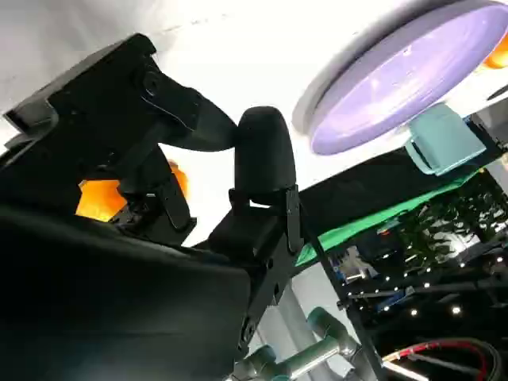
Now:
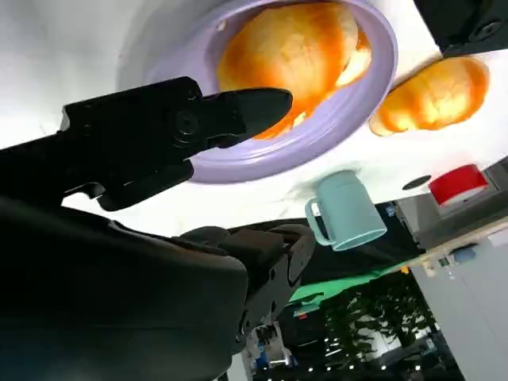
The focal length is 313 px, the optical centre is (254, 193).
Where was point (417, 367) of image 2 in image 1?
[499, 259]
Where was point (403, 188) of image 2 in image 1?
[487, 99]
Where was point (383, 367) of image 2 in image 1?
[462, 265]
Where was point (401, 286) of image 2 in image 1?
[473, 184]
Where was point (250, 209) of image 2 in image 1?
[353, 157]
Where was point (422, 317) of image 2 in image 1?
[501, 211]
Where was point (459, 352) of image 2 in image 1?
out of view
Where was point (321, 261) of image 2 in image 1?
[403, 182]
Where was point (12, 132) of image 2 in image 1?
[226, 157]
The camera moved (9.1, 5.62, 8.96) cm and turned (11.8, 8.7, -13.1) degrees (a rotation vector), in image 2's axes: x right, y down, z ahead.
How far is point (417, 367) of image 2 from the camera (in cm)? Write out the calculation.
Match in image 1: (499, 259)
Lens distortion: small
Without the rotation = (499, 259) rotated by (-11.8, -8.7, 13.1) degrees = (419, 369)
Disparity in x = 419 − 417 = 2 px, too small to triangulate
Depth by eye ≈ 433.6 cm
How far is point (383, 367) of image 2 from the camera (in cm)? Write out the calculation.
Match in image 1: (462, 265)
Lens distortion: small
Without the rotation = (462, 265) rotated by (-11.8, -8.7, 13.1) degrees = (385, 369)
Disparity in x = 385 − 383 = 2 px, too small to triangulate
Depth by eye ≈ 431.4 cm
